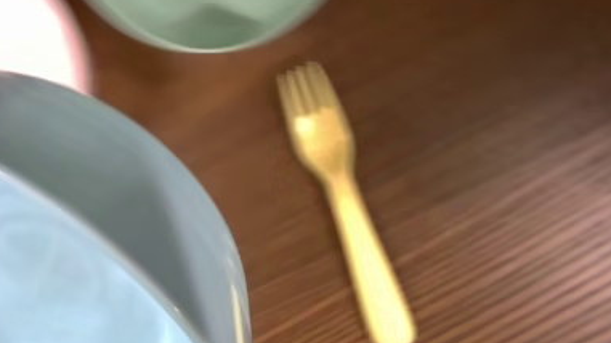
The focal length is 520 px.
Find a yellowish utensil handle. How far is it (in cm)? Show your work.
Position in the image: (379, 290)
Edges: (350, 269), (387, 257)
Span in pixels = sqrt((387 - 350)^2 + (269 - 257)^2) = 39 px
Physical span: about 2.1 cm
Depth = focal length * physical span / span in pixels = 520 * 2.1 / 39 = 28.0 cm
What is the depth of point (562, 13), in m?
0.26
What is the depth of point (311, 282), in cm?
28.8
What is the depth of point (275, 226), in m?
0.28
